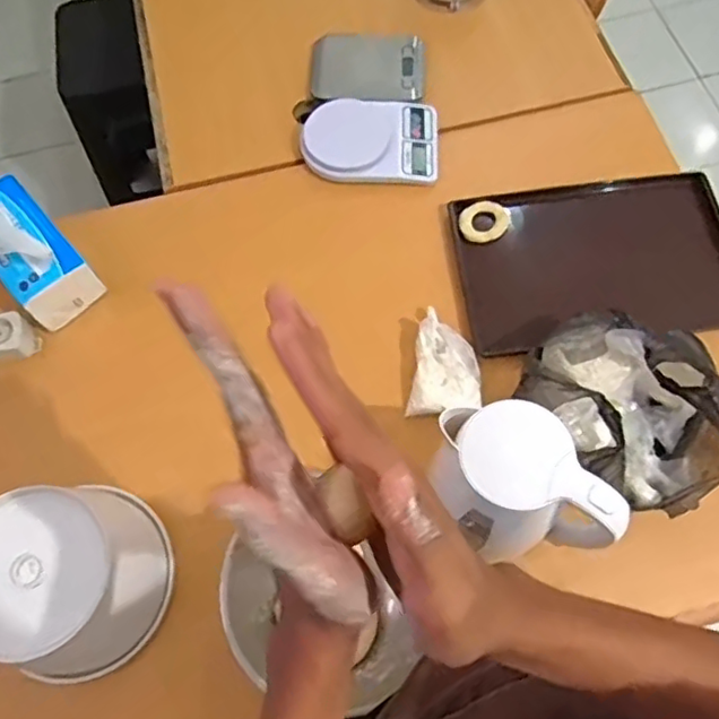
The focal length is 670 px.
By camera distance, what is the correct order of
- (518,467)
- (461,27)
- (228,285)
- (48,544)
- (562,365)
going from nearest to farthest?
(518,467) < (48,544) < (562,365) < (228,285) < (461,27)

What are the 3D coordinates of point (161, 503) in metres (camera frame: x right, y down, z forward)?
(-0.248, 0.180, 0.831)

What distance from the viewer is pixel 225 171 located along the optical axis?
983mm

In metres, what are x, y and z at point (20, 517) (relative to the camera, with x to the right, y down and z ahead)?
(-0.340, 0.158, 0.667)

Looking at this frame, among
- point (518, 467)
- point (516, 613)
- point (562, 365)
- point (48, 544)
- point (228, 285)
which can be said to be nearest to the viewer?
point (516, 613)

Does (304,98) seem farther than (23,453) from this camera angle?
Yes

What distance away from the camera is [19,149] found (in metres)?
1.964

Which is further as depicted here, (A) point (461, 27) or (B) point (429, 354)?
(A) point (461, 27)

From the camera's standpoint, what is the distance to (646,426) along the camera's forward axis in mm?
775

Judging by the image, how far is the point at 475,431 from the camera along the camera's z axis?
0.615 meters

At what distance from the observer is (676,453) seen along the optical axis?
2.559ft

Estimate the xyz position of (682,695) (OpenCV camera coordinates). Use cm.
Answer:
(16.6, 17.3, 34.3)

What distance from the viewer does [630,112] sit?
3.257 ft

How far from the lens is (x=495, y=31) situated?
105.0 cm

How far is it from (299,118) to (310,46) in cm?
14.5

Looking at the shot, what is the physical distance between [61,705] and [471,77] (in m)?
1.036

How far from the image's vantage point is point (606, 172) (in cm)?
104.3

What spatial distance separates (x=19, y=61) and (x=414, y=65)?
5.071 ft

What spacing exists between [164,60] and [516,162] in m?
0.592

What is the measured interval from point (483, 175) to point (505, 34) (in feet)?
0.709

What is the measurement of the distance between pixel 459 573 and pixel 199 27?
3.565 feet

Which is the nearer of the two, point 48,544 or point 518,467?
point 518,467

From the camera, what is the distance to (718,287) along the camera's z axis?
2.989 ft
